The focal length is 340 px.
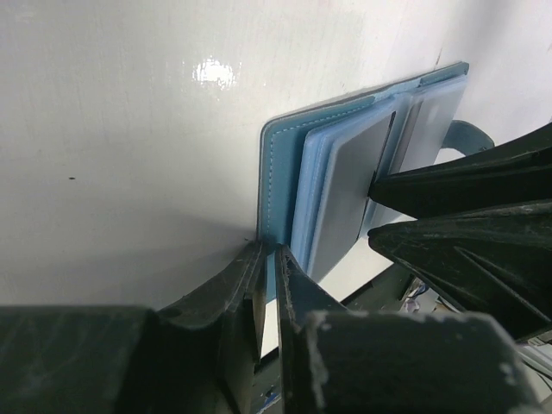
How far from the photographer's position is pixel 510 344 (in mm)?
33

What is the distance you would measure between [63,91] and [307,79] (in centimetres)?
7.6

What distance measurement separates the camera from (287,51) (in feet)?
0.34

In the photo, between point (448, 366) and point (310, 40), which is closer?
point (448, 366)

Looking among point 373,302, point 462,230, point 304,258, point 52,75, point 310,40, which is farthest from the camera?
point 373,302

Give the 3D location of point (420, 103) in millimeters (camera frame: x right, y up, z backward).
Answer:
(71, 54, -170)

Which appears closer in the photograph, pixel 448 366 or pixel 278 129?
pixel 448 366

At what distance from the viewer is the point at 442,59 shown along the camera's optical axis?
177mm

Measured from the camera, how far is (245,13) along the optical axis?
8.9 centimetres

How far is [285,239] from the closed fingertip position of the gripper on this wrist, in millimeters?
9

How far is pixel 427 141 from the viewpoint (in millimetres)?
202

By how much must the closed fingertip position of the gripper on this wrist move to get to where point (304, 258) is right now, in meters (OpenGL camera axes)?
(0.017, -0.007, -0.012)

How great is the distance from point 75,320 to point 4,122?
0.06 meters

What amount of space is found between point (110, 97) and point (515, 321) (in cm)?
18.6

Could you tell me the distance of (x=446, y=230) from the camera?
5.68 inches

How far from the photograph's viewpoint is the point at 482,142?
220mm

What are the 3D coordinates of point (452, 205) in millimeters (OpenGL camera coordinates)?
(93, 2, -181)

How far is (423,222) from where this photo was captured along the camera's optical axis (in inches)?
5.97

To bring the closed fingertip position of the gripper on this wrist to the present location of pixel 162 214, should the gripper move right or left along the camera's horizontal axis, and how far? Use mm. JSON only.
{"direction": "left", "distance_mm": 32}

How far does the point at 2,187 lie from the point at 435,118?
0.20 metres

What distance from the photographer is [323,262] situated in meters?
0.18

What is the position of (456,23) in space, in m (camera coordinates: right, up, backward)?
(0.089, 0.094, -0.168)

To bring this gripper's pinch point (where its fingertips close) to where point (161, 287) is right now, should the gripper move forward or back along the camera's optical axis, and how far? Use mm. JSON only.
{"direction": "back", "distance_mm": 28}

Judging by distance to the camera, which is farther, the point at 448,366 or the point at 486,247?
the point at 486,247

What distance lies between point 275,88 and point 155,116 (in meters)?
0.04

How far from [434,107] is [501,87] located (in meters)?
0.14

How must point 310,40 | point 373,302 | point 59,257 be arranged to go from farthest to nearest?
point 373,302 > point 310,40 > point 59,257
